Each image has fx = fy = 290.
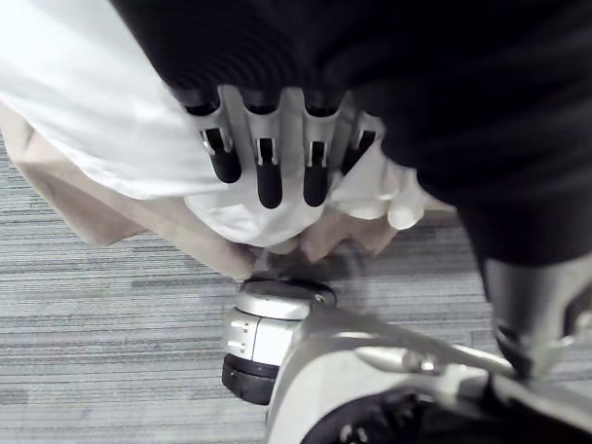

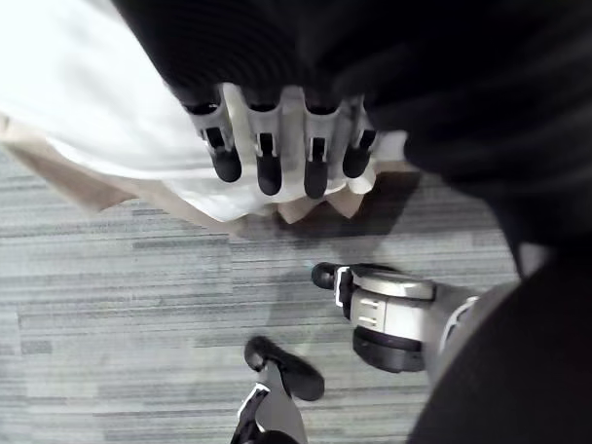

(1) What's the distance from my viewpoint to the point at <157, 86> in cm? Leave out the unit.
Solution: 11.6
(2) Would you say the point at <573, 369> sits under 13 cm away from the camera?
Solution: yes
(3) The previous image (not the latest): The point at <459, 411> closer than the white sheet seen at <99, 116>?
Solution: yes
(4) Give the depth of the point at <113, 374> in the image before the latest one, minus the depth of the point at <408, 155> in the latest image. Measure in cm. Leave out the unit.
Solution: 47.6
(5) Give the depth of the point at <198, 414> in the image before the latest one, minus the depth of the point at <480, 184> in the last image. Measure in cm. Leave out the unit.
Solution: 46.9
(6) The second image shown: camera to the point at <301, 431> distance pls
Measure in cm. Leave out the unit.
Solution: 33.3
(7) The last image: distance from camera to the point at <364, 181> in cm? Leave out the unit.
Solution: 20.8
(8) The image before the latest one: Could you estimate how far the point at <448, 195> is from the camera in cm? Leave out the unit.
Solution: 6.1
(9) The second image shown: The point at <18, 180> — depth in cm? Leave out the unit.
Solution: 63.1
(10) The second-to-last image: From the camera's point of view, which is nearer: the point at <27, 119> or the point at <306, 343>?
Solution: point at <27, 119>
